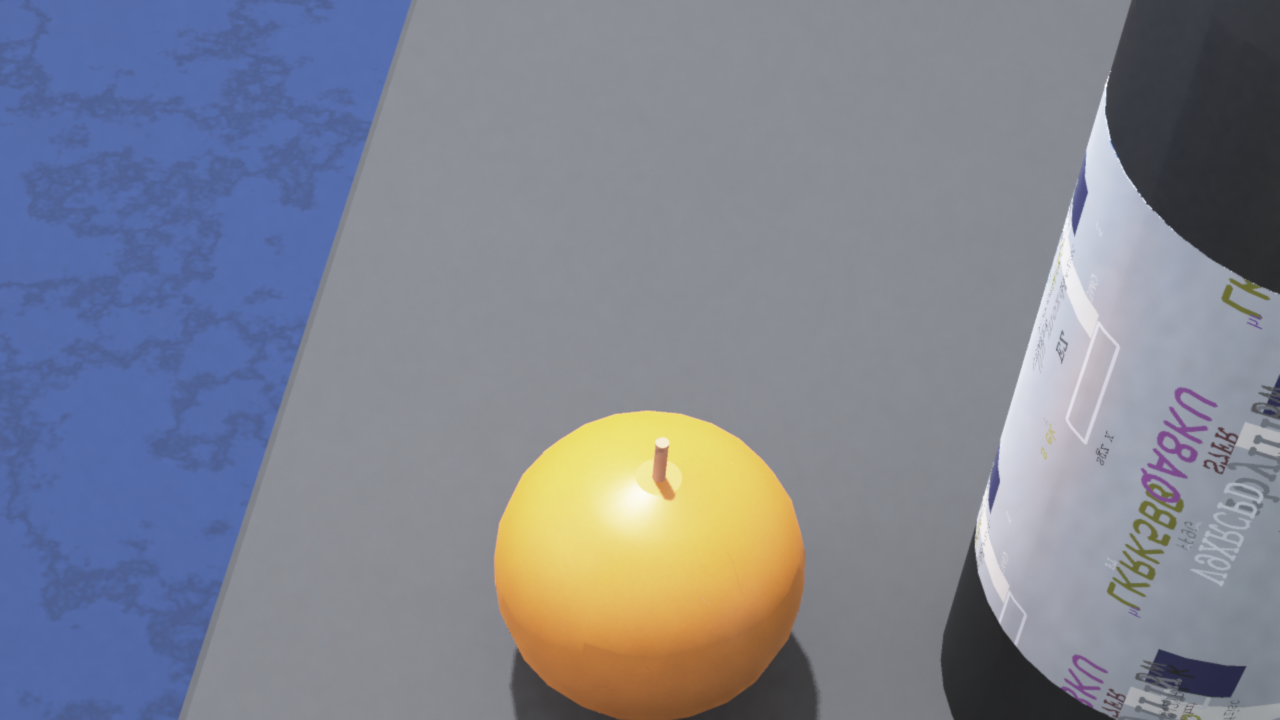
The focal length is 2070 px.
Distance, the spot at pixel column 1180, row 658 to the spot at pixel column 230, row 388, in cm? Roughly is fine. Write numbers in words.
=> Ninety-seven centimetres
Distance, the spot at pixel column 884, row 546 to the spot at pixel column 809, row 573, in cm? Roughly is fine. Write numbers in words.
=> Two centimetres
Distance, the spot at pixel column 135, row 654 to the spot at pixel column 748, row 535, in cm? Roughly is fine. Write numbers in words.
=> Eighty-two centimetres
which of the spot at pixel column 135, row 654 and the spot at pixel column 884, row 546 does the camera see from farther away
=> The spot at pixel column 135, row 654
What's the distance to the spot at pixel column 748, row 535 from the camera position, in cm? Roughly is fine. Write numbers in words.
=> Thirty-eight centimetres
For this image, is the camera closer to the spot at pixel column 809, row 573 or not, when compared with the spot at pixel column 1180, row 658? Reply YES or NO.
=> NO
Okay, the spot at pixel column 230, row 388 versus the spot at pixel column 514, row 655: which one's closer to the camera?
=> The spot at pixel column 514, row 655
